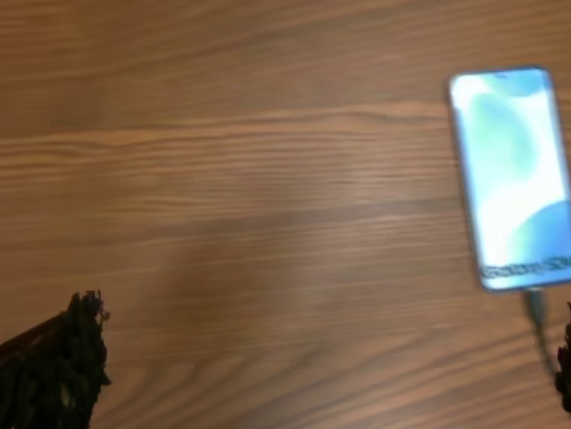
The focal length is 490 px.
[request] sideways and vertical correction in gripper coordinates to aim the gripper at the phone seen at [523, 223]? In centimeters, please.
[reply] 13.1 cm right / 11.9 cm down.
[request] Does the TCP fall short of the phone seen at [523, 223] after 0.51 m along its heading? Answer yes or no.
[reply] no
